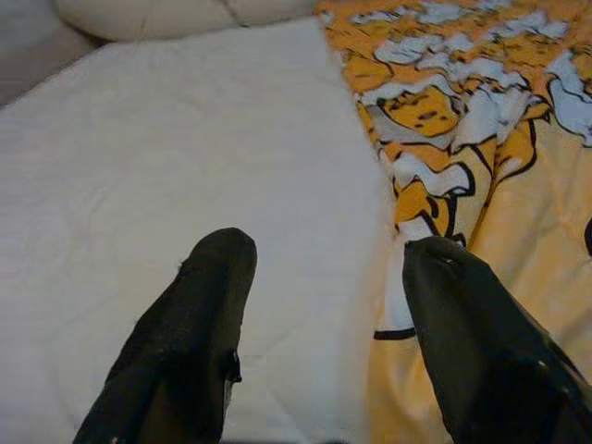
depth check: the spot at pixel (456, 72) beyond the spot at pixel (124, 277)?
[A] No
[B] Yes
Answer: [B]
Give me the range from the camera to the spot at pixel (351, 26).
[A] 391.1 cm
[B] 191.8 cm
[C] 94.1 cm
[D] 46.2 cm
Answer: [C]
Looking at this photo, what's the depth of the spot at pixel (115, 142)?
[A] 235.5 cm
[B] 119.1 cm
[C] 60.2 cm
Answer: [C]
